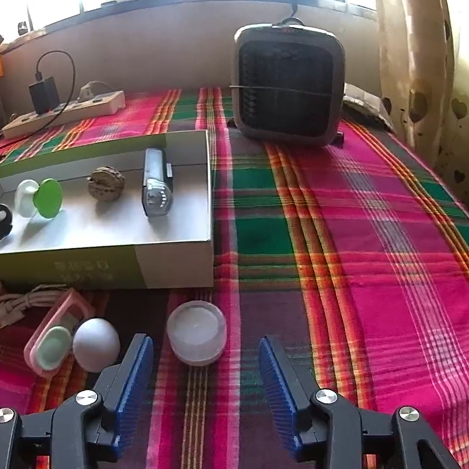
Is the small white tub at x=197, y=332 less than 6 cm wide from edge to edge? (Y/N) Y.
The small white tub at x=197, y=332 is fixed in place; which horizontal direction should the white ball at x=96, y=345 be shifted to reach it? Right.
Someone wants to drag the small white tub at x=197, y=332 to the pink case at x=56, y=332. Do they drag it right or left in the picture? Left.
